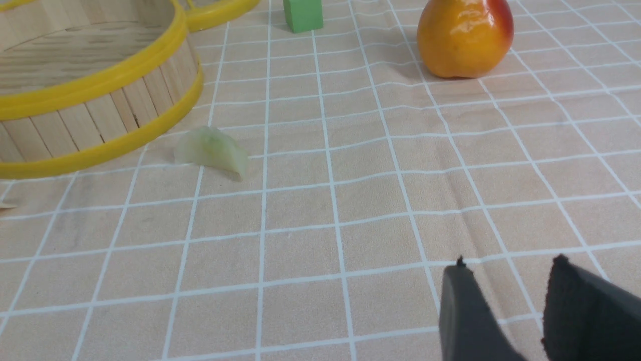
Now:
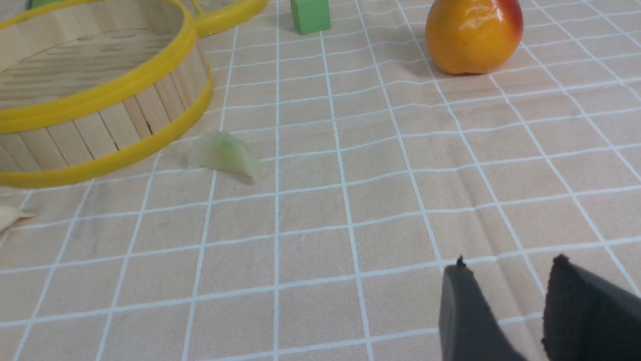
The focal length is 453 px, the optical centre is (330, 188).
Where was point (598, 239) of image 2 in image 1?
[580, 245]
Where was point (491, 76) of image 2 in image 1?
[480, 80]
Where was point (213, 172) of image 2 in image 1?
[200, 168]
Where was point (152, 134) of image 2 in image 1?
[139, 128]
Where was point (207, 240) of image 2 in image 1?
[192, 236]
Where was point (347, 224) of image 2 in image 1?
[334, 224]
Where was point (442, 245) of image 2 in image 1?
[428, 247]
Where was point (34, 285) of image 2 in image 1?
[13, 277]
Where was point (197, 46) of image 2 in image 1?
[187, 41]
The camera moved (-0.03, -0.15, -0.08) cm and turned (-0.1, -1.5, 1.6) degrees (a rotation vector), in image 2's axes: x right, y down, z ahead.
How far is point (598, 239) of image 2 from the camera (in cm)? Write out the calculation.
In image 1: (580, 245)
Lens distortion: small
Corrected for the turn = (580, 245) rotated by (0.1, 1.5, -1.6) degrees = (597, 238)
Disparity in x = 597 − 598 = -1 px, too small to triangulate
Depth ≈ 26.2 cm
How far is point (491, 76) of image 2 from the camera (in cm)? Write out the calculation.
In image 1: (480, 80)
Lens distortion: small
Corrected for the turn = (480, 80) rotated by (0.1, 1.5, -1.6) degrees = (490, 74)
Disparity in y = 74 − 76 = -2 px, too small to triangulate
Depth ≈ 40.0 cm
